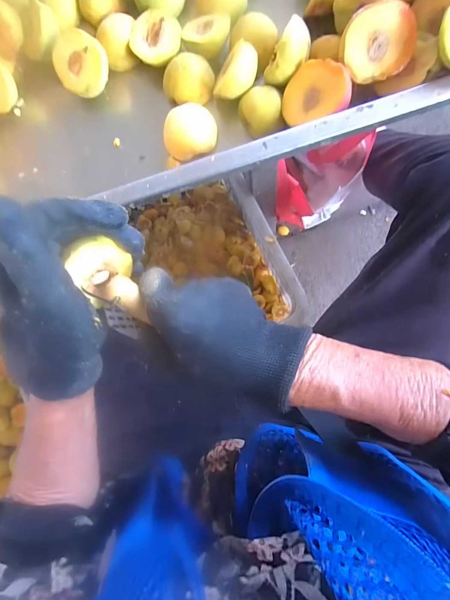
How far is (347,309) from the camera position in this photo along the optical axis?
1.258 ft

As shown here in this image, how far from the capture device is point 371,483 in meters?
0.255

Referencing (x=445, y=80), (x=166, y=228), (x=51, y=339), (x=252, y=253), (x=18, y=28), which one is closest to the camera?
(x=51, y=339)

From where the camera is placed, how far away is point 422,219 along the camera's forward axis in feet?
1.174

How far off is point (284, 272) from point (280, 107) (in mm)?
225

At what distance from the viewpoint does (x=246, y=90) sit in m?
0.354

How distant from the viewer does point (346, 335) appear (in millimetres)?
382

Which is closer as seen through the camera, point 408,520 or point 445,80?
point 408,520

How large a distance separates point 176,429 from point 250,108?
14.48 inches

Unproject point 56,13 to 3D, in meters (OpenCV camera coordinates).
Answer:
(-0.208, -0.353, 0.392)

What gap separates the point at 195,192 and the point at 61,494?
2.186 feet

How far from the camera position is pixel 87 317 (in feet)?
0.693

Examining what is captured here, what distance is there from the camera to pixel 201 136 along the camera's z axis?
36.5cm

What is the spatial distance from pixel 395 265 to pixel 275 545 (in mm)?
299

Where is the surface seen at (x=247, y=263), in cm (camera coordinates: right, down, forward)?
(4.5, -7.3, 63.2)

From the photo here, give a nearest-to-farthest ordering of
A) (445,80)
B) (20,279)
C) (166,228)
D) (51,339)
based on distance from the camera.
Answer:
(20,279), (51,339), (445,80), (166,228)

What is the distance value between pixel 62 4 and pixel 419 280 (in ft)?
1.762

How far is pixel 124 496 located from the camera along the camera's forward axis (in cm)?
28.1

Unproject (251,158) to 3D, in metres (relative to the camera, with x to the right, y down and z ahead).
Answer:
(0.027, -0.142, 0.320)

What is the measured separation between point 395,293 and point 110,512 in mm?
357

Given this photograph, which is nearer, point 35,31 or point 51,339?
point 51,339

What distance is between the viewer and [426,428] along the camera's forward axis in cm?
19.9

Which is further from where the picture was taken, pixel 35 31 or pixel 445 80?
pixel 35 31
